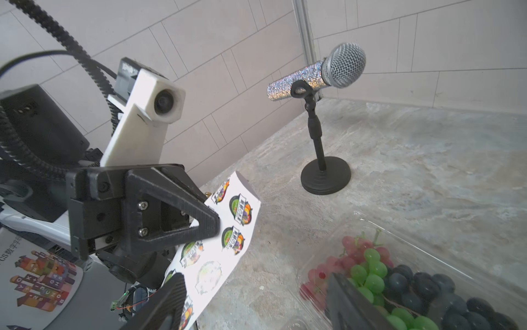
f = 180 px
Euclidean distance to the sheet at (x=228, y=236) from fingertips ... 5 cm
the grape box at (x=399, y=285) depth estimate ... 21 cm
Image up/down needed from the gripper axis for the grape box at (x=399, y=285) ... down
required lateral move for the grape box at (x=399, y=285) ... right
